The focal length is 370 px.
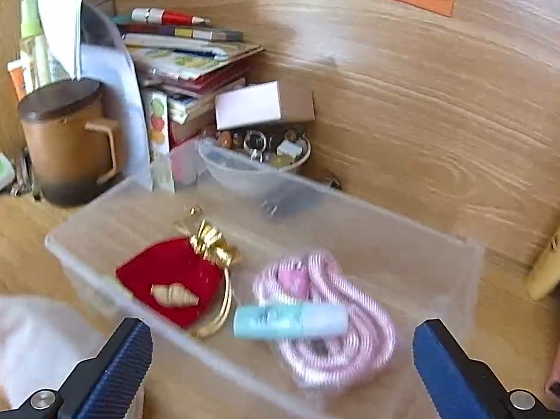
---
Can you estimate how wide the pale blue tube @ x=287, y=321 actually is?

2.5 cm

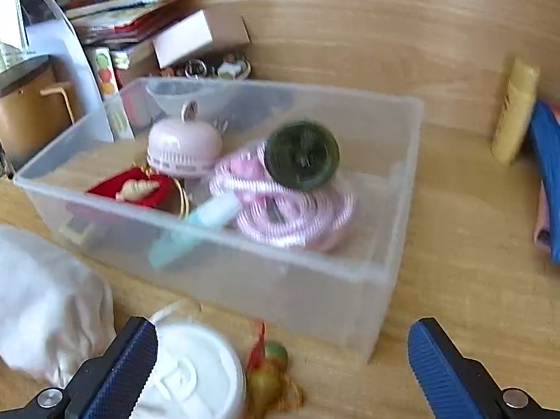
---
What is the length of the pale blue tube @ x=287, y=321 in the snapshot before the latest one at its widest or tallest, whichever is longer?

7.3 cm

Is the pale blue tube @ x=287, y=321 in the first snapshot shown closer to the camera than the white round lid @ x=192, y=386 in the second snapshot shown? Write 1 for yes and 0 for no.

0

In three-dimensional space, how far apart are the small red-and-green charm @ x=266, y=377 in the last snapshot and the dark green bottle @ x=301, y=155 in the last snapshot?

11.8 cm

